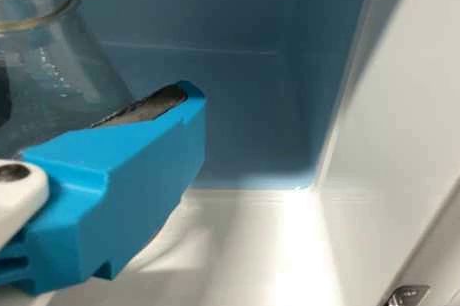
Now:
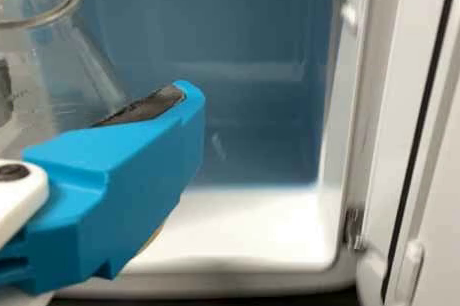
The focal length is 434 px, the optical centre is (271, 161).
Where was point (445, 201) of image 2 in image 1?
out of view
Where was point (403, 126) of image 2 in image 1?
out of view
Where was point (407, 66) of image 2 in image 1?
out of view
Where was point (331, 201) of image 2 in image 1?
[352, 245]
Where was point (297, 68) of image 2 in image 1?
out of view
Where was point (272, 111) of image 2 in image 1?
[237, 31]
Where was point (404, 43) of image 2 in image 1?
out of view
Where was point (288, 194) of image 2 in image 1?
[265, 192]
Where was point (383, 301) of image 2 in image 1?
out of view
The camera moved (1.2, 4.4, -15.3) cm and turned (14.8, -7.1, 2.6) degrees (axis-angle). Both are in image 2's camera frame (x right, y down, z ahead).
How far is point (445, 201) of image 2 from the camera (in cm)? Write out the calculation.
Match in image 1: out of view, so can't triangulate
Depth by eye ≈ 20.6 cm
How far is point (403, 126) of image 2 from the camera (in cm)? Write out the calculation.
Match in image 1: out of view, so can't triangulate
Depth by eye ≈ 21.5 cm
